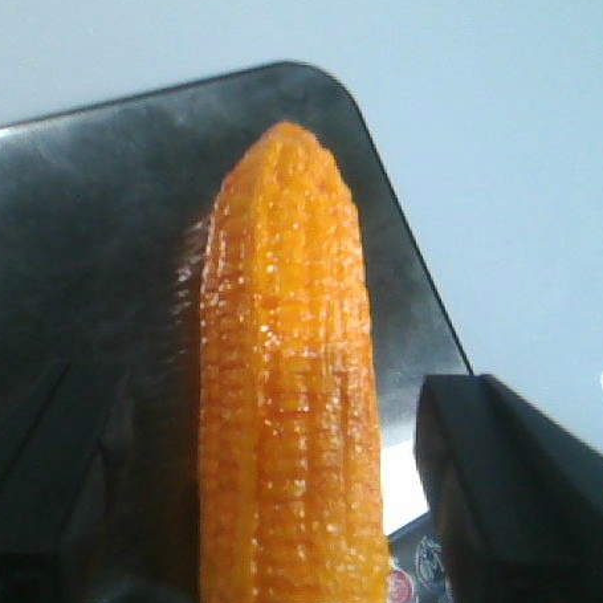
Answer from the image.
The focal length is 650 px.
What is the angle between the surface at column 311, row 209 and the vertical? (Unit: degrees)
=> 80°.
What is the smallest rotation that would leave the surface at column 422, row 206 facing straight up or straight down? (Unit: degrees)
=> 0°.
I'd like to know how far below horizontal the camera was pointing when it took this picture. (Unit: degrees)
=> 66°.
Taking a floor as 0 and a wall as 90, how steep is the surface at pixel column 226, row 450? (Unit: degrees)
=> 65°.
